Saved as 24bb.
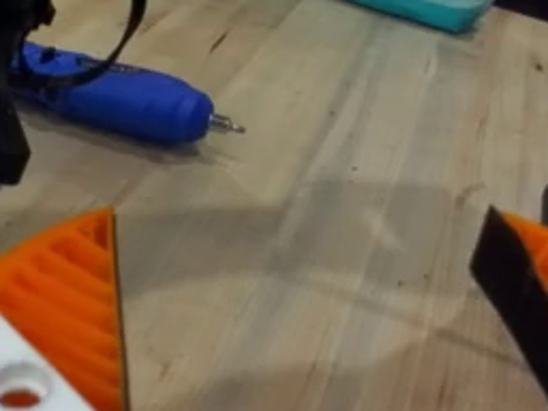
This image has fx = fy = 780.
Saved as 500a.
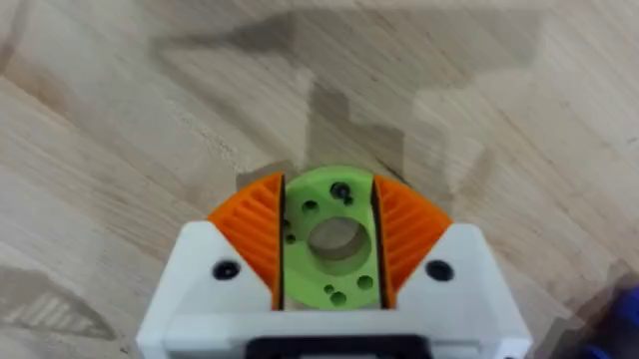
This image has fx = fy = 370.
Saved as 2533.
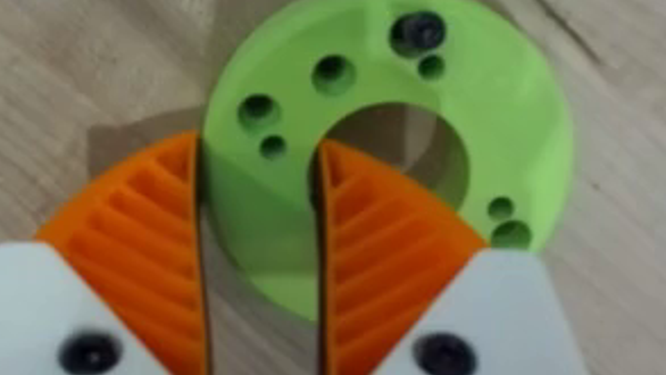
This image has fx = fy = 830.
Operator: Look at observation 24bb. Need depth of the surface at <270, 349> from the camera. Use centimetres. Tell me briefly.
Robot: About 39.9 cm.
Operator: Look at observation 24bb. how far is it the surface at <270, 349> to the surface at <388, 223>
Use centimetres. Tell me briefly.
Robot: Straight line: 15.6 cm.
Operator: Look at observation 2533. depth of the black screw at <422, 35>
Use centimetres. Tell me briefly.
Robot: Depth: 18.6 cm.
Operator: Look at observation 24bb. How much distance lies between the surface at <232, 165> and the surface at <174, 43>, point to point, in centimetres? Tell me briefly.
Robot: Looks like 18.3 cm.
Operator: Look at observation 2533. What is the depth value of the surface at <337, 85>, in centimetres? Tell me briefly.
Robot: Around 19.0 cm.
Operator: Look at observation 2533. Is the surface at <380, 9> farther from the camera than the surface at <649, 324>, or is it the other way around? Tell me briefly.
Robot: The more distant is the surface at <649, 324>.
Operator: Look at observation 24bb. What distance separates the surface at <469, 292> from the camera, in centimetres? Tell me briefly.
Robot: The camera is 48.7 cm from the surface at <469, 292>.
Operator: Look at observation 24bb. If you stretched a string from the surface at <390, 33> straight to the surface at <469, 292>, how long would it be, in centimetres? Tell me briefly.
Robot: I get 39.1 cm.
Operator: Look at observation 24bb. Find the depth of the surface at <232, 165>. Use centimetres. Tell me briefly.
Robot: Close to 53.1 cm.
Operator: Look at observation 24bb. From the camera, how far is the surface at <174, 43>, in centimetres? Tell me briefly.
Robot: The depth is 66.4 cm.
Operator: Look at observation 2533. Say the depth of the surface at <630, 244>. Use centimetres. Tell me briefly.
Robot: The camera is 23.4 cm from the surface at <630, 244>.
